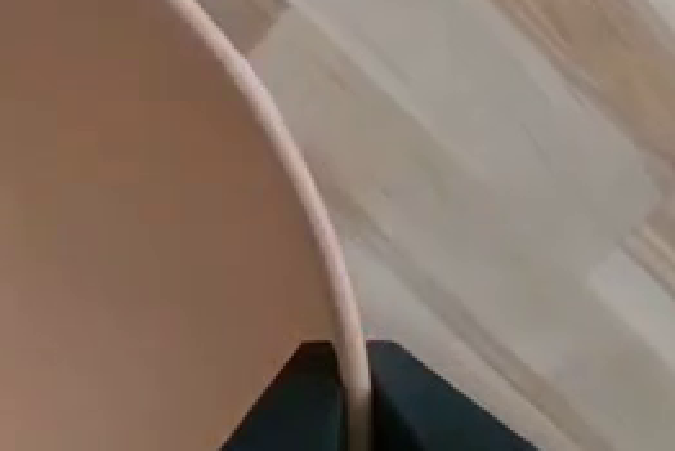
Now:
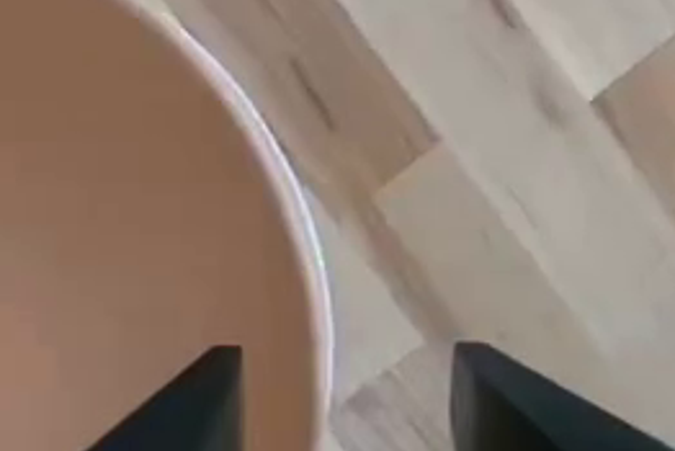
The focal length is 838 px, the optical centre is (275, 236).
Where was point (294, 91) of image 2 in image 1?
out of view
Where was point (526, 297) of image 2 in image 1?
[400, 143]
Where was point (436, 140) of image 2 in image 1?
[286, 5]
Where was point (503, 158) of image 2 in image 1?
[354, 11]
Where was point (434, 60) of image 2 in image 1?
out of view
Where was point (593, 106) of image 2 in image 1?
out of view
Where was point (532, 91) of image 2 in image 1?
out of view
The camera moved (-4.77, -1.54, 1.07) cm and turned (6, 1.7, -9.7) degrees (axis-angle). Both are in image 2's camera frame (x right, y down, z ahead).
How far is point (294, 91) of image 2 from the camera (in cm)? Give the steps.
Same point in image 1: out of view, so can't triangulate
Estimated depth ~ 28.0 cm
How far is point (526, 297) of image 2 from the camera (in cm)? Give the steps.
Same point in image 1: (400, 143)
Lens distortion: small
With the camera's turn undone = (400, 143) rotated by (-6, -1.7, 9.7) degrees = (381, 251)
Parallax in x = 381 - 526 = -145 px
Pixels from centre = 381 - 275 = 106 px
Depth = (focal length * move right - pixels from centre * move ahead) / parallax = (838 * (-4.77) - 106 * 1.07) / (-145) = (-3997.26 - 113.42) / (-145) = -4110.68 / (-145) = 28.3 cm
